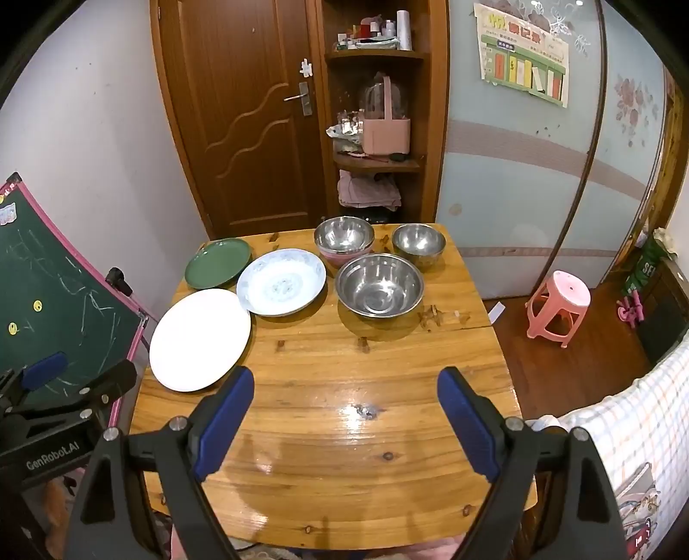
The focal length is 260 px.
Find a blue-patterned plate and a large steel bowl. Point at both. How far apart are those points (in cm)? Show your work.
Blue-patterned plate: at (283, 281), depth: about 52.8 cm
Large steel bowl: at (383, 284), depth: about 49.6 cm
Offset in the image plane: about 19.9 cm
Depth offset = 52.8 - 49.6 = 3.2 cm
Straight-line distance = sqrt(offset in the image plane^2 + depth offset^2) = sqrt(19.9^2 + 3.2^2) = 20.2 cm
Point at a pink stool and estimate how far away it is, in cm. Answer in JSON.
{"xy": [565, 296], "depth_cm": 90.9}
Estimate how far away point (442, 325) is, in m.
0.438
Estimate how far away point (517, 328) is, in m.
1.183
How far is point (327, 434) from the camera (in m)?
0.330
